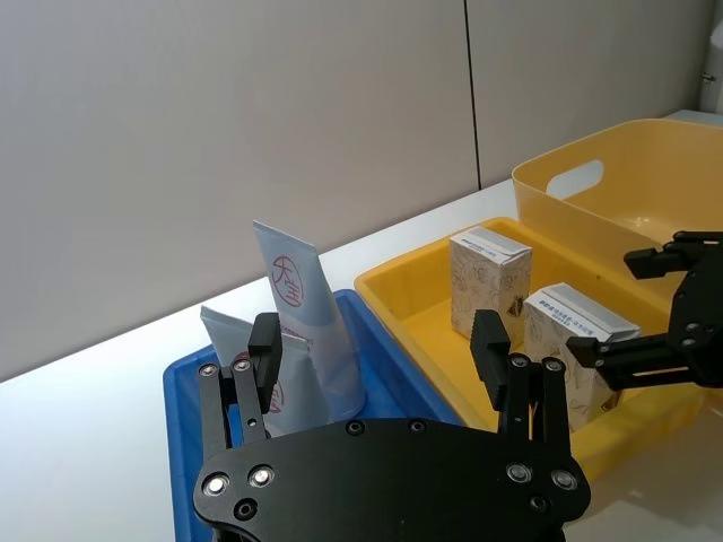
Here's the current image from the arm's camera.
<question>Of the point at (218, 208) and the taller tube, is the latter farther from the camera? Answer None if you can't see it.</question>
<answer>No.</answer>
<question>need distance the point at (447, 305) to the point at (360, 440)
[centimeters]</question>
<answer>37.6</answer>
